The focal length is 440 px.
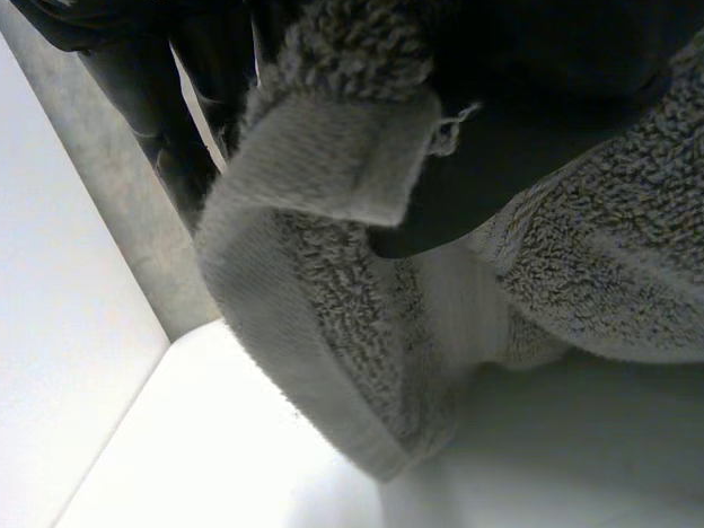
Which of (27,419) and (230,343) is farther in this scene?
(230,343)

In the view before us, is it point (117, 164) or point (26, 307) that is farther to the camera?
point (117, 164)

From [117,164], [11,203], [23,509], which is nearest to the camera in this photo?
[23,509]

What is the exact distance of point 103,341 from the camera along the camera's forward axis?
54.3cm

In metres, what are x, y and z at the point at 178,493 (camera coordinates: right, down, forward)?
(-0.143, 0.189, 0.359)

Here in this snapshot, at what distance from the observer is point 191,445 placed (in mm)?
418

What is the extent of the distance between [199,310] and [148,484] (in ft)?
1.210

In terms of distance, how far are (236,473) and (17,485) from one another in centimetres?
17.8

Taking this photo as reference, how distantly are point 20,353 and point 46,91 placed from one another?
39.3cm

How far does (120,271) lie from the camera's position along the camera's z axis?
25.70 inches

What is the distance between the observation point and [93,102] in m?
0.623

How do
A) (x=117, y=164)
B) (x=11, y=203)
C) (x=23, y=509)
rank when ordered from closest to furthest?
1. (x=23, y=509)
2. (x=11, y=203)
3. (x=117, y=164)

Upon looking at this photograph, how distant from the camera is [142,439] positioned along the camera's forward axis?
1.501ft

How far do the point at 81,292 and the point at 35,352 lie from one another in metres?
0.125

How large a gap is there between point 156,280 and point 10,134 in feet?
0.890

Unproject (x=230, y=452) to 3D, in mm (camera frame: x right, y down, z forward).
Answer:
(-107, 167, 386)

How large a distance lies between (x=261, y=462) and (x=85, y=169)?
52.0 cm

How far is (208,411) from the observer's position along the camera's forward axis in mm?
467

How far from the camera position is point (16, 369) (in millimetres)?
402

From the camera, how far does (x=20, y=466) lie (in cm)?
36.6

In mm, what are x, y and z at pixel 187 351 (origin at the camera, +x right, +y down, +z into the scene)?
(-242, 129, 649)

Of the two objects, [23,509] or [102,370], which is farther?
[102,370]

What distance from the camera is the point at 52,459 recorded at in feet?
1.312
